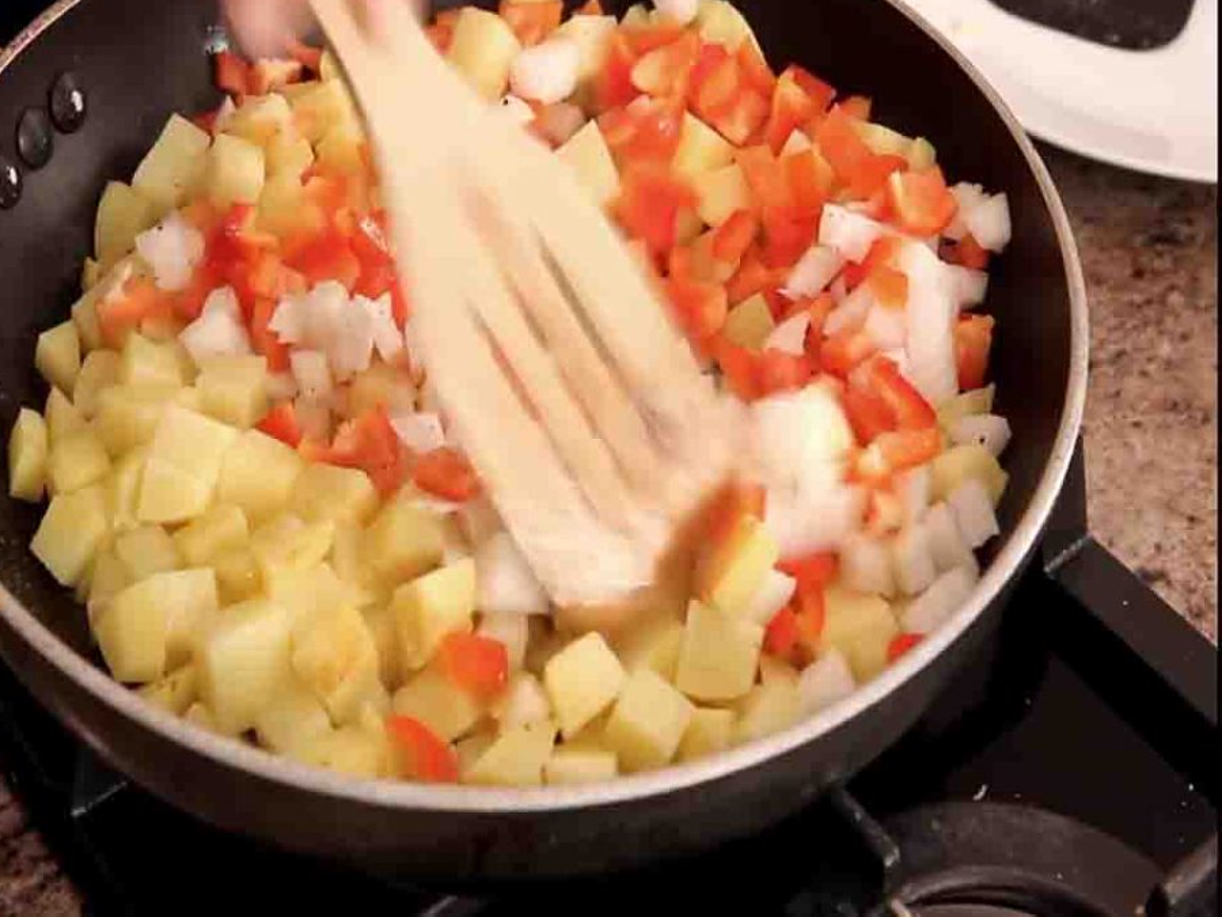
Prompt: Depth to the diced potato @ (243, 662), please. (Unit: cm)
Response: 51.7 centimetres.

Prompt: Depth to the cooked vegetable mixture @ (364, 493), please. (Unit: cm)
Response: 54.6 centimetres.

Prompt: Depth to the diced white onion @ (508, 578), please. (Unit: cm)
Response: 52.9 centimetres.

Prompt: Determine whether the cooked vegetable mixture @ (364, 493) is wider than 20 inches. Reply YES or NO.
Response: NO.

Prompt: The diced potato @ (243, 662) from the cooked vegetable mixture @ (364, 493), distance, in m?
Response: 0.049 metres.

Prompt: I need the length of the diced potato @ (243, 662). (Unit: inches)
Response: 1.1 inches.

